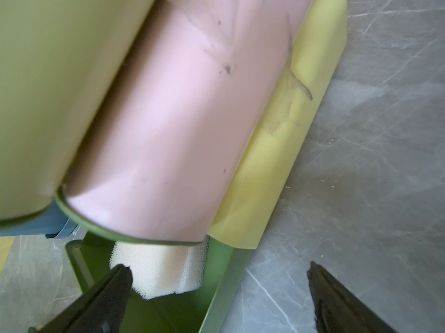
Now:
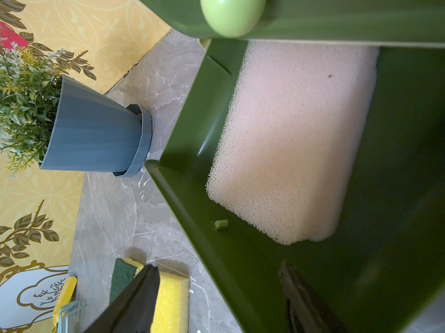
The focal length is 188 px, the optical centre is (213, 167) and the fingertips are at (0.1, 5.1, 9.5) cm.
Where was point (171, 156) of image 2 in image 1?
[91, 239]
